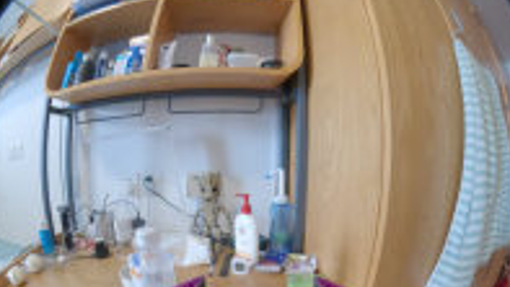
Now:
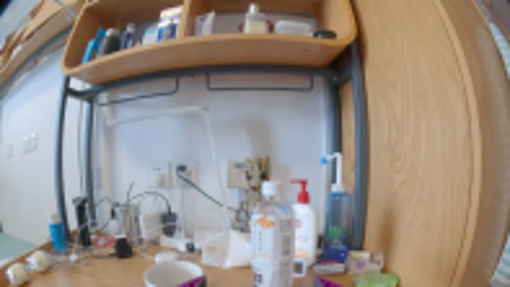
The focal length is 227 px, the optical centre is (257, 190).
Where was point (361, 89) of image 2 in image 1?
[303, 112]
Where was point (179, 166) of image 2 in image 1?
[147, 177]
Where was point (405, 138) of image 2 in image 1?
[332, 161]
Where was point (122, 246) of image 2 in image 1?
[101, 248]
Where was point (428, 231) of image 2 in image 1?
[346, 242]
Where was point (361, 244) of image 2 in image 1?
[301, 247]
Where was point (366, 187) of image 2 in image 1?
[304, 199]
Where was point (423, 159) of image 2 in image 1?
[344, 181]
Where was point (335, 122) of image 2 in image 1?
[283, 139]
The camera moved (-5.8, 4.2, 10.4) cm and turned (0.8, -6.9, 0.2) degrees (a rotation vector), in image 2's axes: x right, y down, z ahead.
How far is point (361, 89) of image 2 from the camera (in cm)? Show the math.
In image 1: (303, 112)
Lens distortion: too large to triangulate
Depth by eye: about 48.1 cm
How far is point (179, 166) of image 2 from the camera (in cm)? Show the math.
In image 1: (147, 177)
Lens distortion: too large to triangulate
Depth by eye: about 68.6 cm
